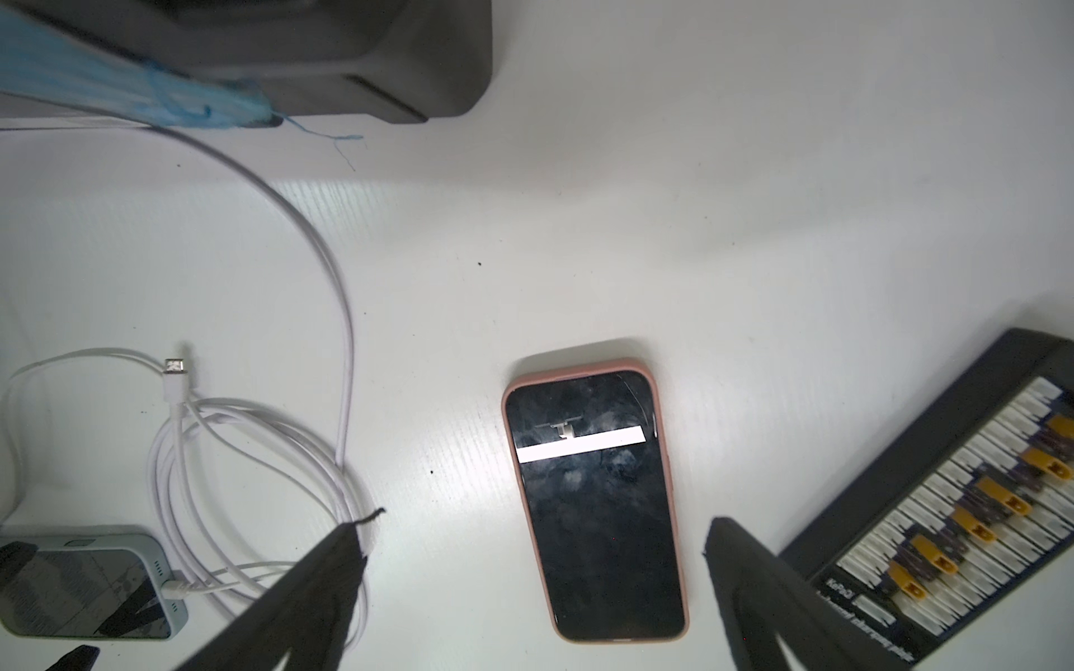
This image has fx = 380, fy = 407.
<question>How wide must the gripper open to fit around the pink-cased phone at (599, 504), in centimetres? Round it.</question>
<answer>The pink-cased phone at (599, 504): about 7 centimetres.</answer>
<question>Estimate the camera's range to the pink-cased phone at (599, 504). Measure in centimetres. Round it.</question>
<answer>Around 19 centimetres.</answer>
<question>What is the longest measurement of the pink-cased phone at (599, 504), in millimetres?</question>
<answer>About 150 millimetres, I think.</answer>
